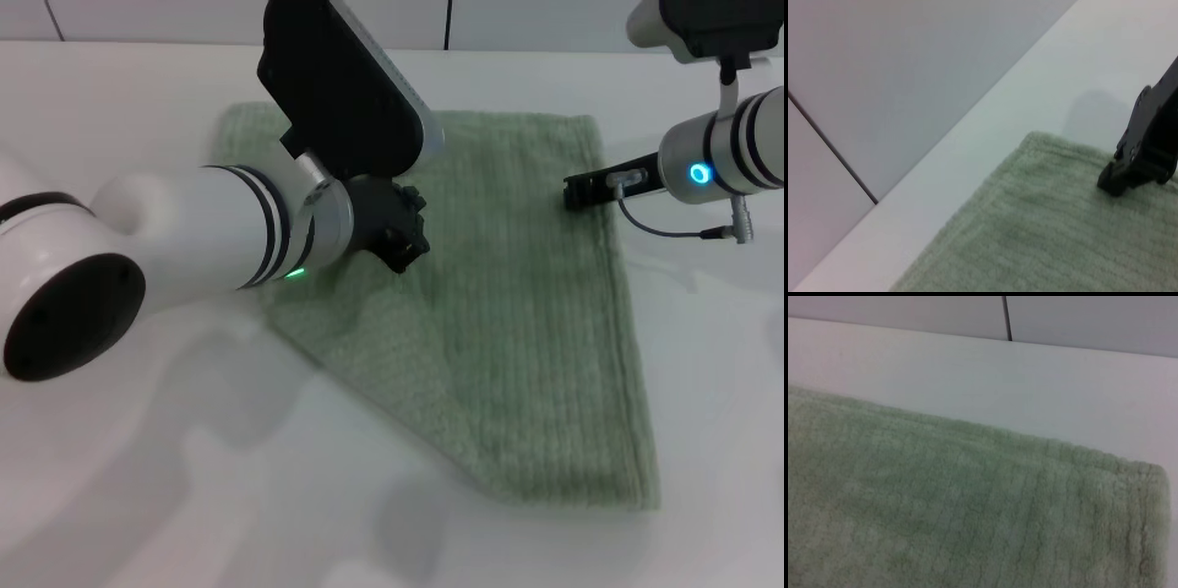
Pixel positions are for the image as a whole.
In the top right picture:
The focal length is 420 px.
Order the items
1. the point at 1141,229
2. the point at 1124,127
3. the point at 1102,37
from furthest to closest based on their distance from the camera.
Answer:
1. the point at 1102,37
2. the point at 1124,127
3. the point at 1141,229

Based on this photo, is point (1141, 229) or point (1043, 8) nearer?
point (1141, 229)

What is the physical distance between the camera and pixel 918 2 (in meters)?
0.386

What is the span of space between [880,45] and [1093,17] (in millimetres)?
291

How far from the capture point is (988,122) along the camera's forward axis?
1.491 feet

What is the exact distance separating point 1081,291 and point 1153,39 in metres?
0.305

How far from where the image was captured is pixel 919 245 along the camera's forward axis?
0.362 metres

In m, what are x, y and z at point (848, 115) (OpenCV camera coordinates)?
(-0.118, -0.027, 0.371)

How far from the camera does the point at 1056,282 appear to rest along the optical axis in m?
0.293

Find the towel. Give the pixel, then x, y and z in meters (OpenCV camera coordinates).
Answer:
[1044, 247], at (0.046, 0.077, 0.315)

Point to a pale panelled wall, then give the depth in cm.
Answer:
(873,89), 38.0 cm

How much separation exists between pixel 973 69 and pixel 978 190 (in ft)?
0.495

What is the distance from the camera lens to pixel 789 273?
372 millimetres

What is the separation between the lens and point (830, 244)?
1.300 feet

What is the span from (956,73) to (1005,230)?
18.9 cm

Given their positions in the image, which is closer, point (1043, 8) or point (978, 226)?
point (978, 226)

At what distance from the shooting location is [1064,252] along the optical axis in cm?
30.7

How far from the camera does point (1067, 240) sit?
0.314 m

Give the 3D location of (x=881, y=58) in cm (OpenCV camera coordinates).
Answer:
(-9.0, -7.8, 37.6)
